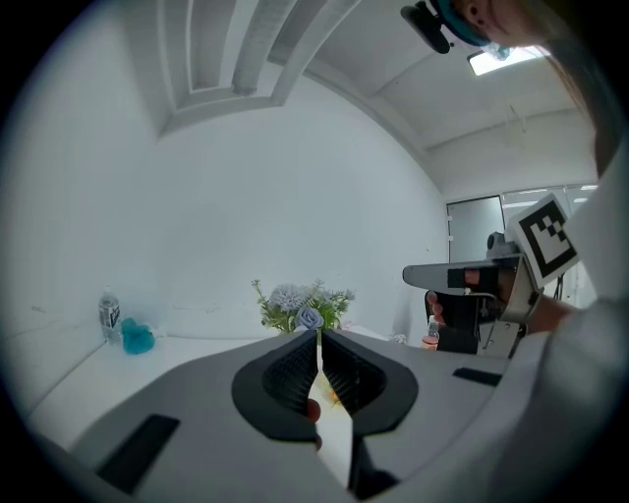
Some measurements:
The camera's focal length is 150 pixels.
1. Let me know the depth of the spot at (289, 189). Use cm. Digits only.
67.7
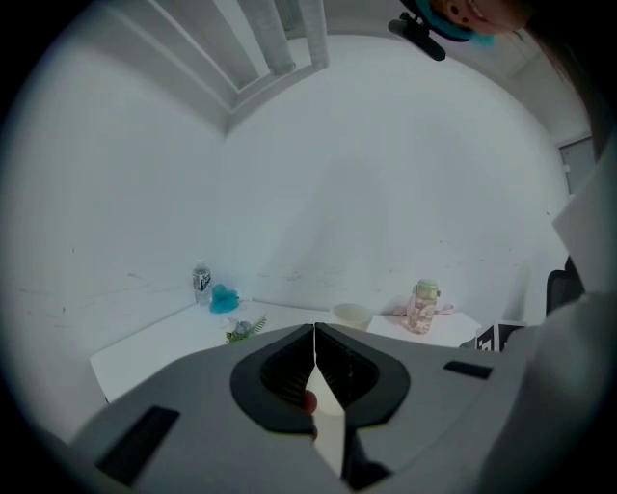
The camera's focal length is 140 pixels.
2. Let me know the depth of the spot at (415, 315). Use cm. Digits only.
39.2
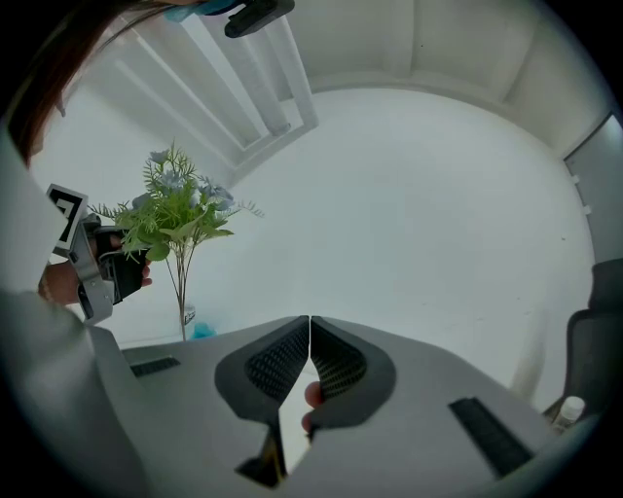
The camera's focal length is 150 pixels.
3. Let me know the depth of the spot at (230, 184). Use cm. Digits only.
82.1
